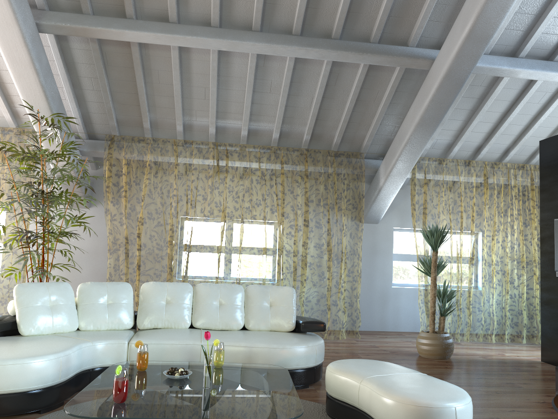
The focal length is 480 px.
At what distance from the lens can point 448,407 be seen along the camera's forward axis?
259 centimetres

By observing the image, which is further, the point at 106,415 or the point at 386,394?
the point at 386,394

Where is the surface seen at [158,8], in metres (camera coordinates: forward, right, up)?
(4.90, -1.22, 2.03)

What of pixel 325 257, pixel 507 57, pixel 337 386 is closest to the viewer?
pixel 337 386

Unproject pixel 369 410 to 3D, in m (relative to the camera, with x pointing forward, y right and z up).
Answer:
(2.87, 0.54, -1.19)

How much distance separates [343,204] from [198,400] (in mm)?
9478

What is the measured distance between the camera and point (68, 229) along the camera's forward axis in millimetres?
6981

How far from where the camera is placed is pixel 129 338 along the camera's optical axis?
13.2 feet

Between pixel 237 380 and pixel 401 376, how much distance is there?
1037mm

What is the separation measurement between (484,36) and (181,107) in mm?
3501

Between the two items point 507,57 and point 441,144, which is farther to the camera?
point 441,144

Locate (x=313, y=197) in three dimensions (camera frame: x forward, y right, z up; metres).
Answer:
(12.53, 0.88, 0.32)

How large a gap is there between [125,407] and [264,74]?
13.8 ft

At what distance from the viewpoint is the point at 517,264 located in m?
13.2

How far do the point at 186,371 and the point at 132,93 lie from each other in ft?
12.9

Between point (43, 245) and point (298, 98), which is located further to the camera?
point (298, 98)

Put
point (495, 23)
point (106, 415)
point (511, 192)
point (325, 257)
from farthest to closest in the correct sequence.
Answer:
point (511, 192)
point (325, 257)
point (495, 23)
point (106, 415)

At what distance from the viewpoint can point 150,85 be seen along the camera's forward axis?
578 centimetres

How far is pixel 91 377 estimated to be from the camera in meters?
3.70

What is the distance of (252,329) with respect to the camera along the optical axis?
443 centimetres

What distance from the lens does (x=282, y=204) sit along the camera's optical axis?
663 inches

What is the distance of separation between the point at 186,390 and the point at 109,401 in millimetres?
431

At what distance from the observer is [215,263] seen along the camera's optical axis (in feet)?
39.8
